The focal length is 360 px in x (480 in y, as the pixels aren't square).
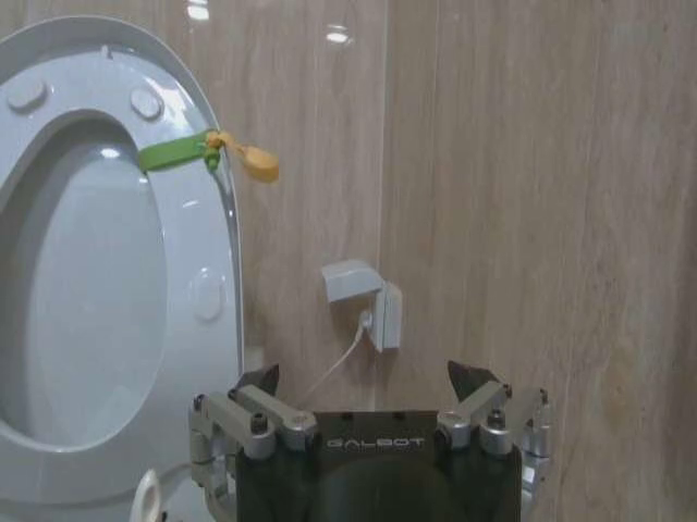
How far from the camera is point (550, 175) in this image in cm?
35.9

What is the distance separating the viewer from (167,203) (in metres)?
0.42

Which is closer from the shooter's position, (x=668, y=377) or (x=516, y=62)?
(x=668, y=377)

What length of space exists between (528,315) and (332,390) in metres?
0.47

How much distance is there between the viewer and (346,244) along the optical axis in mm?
767

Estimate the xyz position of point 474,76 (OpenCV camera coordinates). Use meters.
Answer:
(0.167, -0.197, 0.492)

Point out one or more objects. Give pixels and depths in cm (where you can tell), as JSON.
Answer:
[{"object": "white wall socket", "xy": [386, 318], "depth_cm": 70.8}, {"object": "brush handle", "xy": [147, 498]}, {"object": "strap", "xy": [208, 153], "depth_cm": 43.3}]

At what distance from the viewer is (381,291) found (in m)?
0.70

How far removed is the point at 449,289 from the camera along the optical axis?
0.56 metres

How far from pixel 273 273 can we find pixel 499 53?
506 mm

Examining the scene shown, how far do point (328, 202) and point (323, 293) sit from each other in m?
0.15

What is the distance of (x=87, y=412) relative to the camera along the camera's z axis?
0.42 metres

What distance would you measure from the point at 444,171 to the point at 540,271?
0.24 metres

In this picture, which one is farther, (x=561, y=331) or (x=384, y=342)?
(x=384, y=342)

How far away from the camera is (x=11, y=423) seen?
0.39m

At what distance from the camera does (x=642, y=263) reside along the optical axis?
0.27 meters

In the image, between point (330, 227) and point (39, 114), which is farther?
point (330, 227)

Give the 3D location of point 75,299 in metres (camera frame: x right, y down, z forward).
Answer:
(-0.349, 0.032, 0.436)
